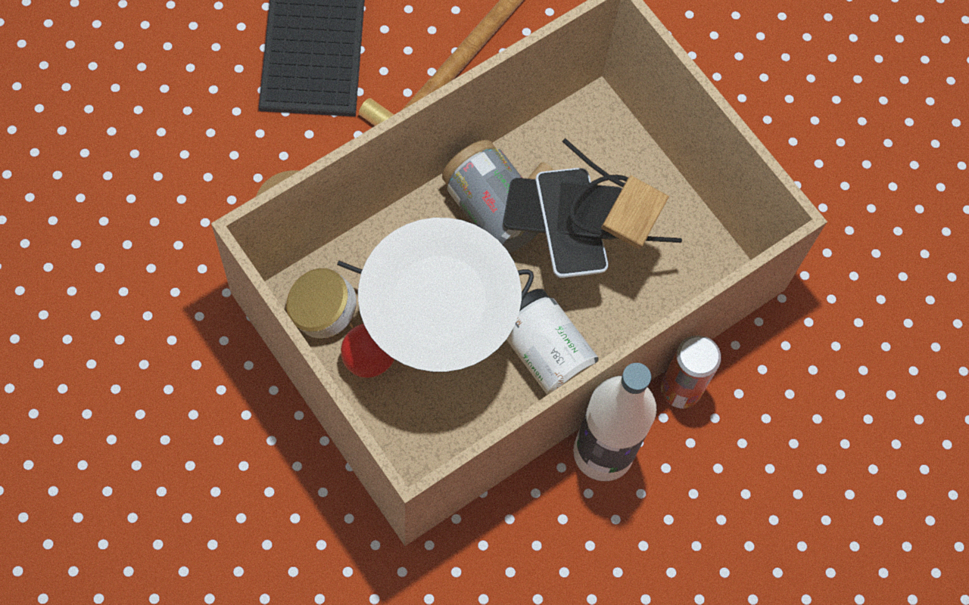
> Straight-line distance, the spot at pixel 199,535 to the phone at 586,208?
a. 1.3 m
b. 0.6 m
b.
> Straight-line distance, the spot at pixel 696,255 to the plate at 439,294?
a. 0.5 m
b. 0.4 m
b.
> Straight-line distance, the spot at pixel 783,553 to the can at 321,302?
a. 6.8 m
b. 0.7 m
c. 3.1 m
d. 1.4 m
b.
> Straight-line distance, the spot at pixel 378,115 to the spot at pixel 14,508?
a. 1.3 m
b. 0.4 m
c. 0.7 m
c.
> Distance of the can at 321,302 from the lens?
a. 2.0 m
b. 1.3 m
a.
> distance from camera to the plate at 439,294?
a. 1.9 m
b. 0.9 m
a.
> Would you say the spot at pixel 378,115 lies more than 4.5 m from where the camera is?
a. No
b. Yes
a.
